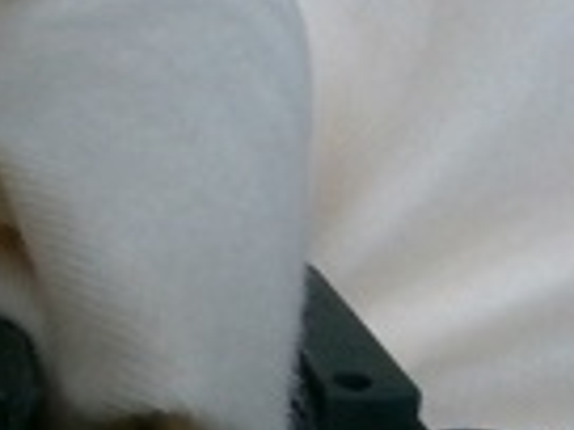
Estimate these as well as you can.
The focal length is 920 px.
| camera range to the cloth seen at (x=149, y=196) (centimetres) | 8.1 |
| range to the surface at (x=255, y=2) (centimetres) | 10.3 |
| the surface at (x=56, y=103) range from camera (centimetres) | 8.3 |
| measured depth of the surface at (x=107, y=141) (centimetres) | 8.2 |
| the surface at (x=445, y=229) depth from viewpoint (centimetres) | 13.8 |
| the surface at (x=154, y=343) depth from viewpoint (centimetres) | 7.5 |
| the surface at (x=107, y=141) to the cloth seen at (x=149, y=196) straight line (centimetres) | 0.6 |
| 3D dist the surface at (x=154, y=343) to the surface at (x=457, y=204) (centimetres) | 7.5 |
